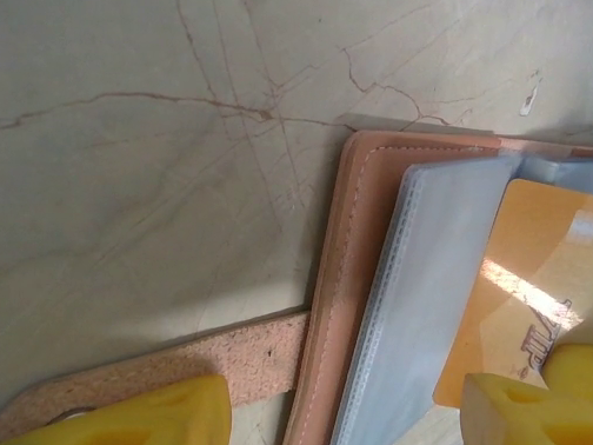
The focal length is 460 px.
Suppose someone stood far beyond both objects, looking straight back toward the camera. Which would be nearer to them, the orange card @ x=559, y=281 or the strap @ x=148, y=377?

the orange card

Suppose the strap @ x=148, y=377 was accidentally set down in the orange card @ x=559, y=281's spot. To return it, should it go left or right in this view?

left

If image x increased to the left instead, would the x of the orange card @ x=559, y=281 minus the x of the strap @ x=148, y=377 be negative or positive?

negative

